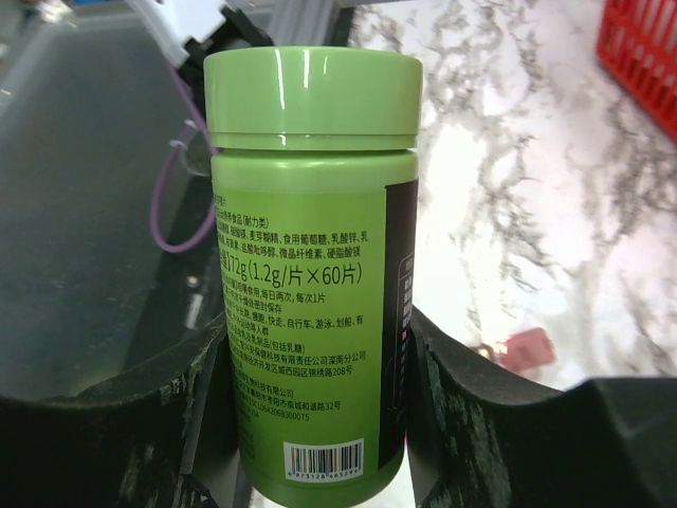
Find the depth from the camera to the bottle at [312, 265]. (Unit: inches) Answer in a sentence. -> The distance from the camera to the bottle at [312, 265] is 3.3 inches.
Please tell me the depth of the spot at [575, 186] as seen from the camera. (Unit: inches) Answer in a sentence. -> The spot at [575, 186] lies at roughly 15.5 inches from the camera.
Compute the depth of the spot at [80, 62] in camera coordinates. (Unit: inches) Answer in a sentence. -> In camera coordinates, the spot at [80, 62] has a depth of 26.2 inches.
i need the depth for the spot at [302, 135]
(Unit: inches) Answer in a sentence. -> The distance between the lens and the spot at [302, 135] is 3.0 inches.
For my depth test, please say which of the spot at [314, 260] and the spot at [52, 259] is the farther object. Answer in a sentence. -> Between the spot at [52, 259] and the spot at [314, 260], the one that lies farther from the camera is the spot at [52, 259].
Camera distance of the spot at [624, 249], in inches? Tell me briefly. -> The depth of the spot at [624, 249] is 14.1 inches.
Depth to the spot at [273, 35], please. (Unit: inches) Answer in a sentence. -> From the viewpoint of this photo, the spot at [273, 35] is 23.3 inches away.
